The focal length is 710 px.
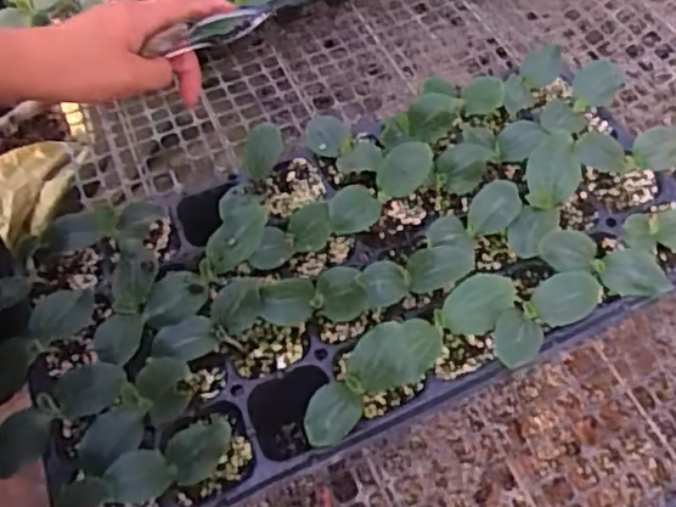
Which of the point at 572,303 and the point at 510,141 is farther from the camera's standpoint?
the point at 510,141

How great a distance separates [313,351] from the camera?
50.0 centimetres

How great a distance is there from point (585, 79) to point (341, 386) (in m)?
0.331

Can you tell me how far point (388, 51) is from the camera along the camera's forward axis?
2.336 ft

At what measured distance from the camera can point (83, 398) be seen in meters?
0.477

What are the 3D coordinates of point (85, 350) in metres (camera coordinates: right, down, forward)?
(-0.175, 0.067, 0.525)

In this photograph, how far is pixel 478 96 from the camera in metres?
0.580

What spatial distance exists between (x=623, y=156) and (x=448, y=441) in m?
0.345

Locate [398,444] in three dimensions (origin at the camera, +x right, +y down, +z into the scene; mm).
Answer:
(63, 189, 723)

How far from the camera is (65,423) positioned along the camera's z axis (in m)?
0.498

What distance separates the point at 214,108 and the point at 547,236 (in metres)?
0.355

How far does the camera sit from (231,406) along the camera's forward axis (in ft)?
1.589

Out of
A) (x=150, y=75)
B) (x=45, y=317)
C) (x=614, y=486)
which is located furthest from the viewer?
(x=614, y=486)

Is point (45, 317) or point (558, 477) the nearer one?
point (45, 317)

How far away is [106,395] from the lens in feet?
1.561

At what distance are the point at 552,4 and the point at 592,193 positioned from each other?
32.8 cm

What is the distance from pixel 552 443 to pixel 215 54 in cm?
52.2

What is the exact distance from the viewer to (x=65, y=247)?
0.556 meters

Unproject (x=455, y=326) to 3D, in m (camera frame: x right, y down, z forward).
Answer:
(0.080, 0.048, 0.476)

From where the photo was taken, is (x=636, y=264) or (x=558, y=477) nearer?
(x=636, y=264)

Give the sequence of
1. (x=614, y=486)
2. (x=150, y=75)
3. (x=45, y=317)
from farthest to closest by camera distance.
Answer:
(x=614, y=486) > (x=45, y=317) > (x=150, y=75)

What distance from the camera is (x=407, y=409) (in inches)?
18.61

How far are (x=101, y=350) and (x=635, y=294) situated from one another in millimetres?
368
